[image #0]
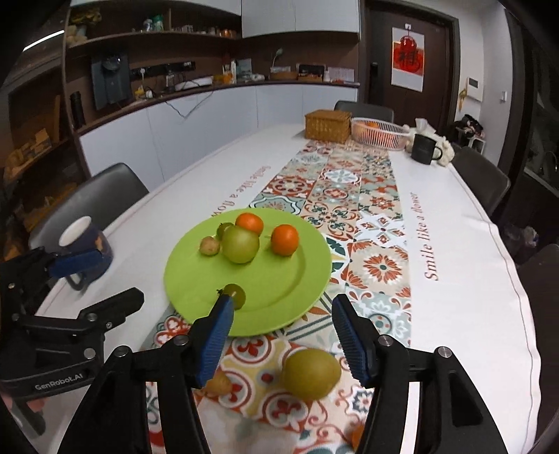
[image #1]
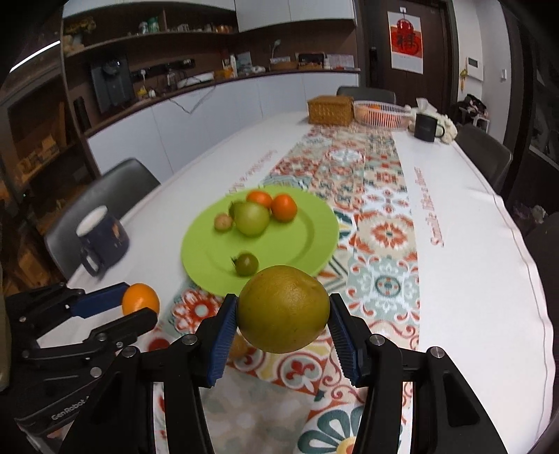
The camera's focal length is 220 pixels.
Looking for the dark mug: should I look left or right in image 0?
Right.
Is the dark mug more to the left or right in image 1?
Right.
